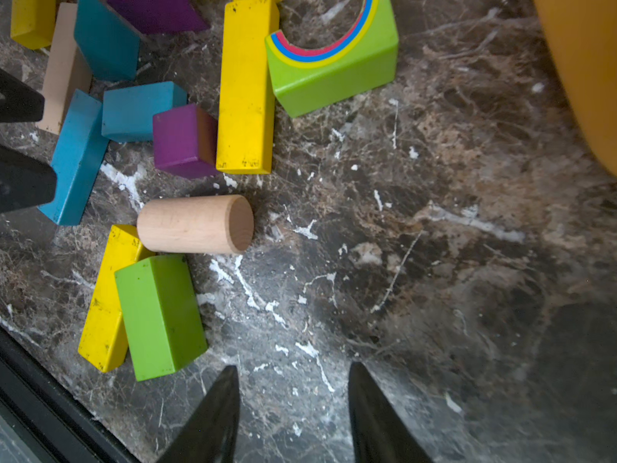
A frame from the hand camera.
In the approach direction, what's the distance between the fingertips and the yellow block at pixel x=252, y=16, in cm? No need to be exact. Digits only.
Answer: 12
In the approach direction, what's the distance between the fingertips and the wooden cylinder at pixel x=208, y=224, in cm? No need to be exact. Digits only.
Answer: 6
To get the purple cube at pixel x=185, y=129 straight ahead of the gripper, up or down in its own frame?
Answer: up
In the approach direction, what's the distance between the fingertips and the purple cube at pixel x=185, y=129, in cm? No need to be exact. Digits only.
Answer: 8
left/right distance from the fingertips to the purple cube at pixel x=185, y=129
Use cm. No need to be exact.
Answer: left by 6
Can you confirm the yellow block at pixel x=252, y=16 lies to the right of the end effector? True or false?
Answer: False
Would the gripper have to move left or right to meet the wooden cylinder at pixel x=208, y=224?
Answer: left
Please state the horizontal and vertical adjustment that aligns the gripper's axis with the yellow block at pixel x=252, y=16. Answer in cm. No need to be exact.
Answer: left by 2; up by 12
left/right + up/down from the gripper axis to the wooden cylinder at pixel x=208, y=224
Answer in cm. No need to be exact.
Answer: left by 4; up by 3
